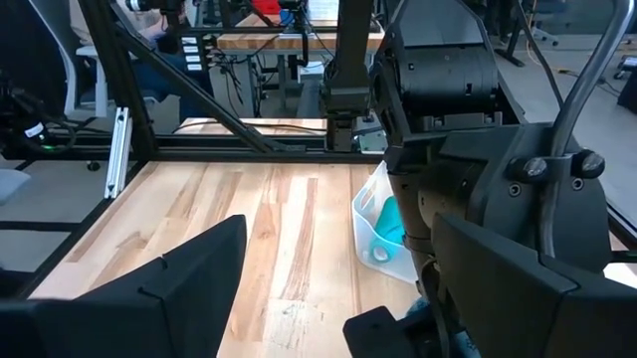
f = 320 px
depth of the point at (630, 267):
37.9 cm
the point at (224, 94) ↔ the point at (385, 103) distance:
156.4 cm
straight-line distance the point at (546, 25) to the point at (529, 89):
212.0 cm
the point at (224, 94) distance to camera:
165.2 cm
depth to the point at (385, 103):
22.4 cm
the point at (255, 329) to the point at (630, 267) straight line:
44.0 cm
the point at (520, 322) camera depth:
7.0 cm
